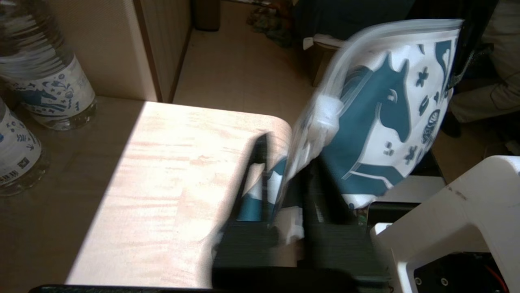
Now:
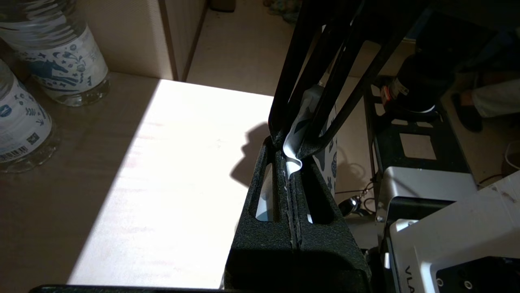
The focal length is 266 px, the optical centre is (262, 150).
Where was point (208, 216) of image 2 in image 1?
[193, 228]
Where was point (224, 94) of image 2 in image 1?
[206, 113]
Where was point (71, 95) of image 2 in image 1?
[59, 120]
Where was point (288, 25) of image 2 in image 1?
[271, 42]
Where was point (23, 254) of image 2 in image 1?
[13, 274]
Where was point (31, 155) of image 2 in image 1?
[21, 179]
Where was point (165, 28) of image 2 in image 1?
[148, 55]
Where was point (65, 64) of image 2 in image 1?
[54, 92]
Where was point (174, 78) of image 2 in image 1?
[158, 99]
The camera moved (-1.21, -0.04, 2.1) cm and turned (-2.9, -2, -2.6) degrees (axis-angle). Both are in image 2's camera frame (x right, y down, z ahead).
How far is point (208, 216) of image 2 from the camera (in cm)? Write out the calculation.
In image 1: (193, 228)
Lens distortion: small
With the camera's turn undone = (193, 228) rotated by (2.9, 2, 2.6) degrees = (201, 210)
Shift in x = 201 - 208 = -7 px, too small to triangulate
Estimated depth ≈ 24.8 cm
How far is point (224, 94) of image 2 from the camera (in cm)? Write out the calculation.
In image 1: (206, 113)
Lens distortion: small
With the camera's turn undone = (206, 113) rotated by (2.9, 2, 2.6) degrees = (217, 97)
Shift in x = 217 - 224 = -7 px, too small to triangulate
Estimated depth ≈ 33.3 cm
